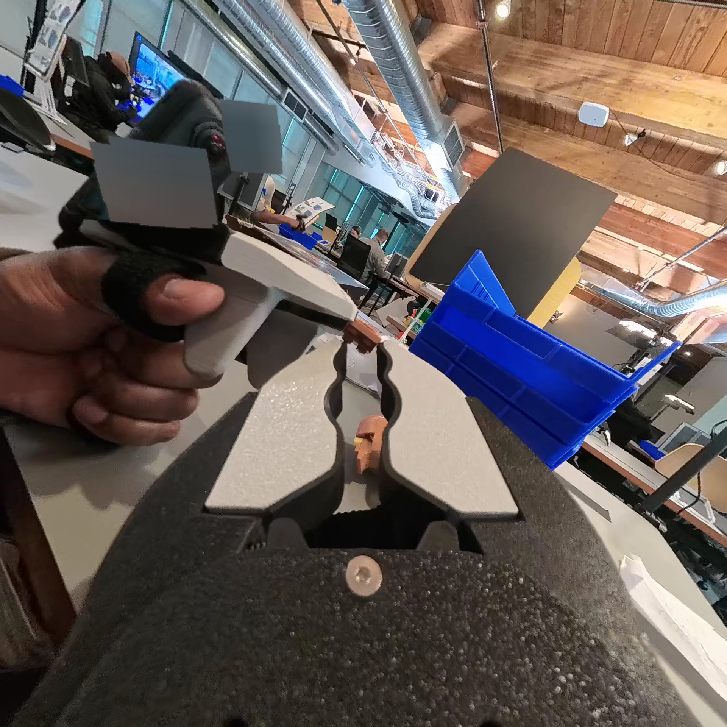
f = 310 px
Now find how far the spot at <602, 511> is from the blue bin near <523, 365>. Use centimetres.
38.7
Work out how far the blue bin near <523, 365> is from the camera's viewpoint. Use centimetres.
31.7
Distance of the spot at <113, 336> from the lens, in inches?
5.6
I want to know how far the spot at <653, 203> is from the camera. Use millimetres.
3505
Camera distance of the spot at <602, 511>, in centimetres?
50.8
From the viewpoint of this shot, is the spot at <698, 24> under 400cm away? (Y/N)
Y
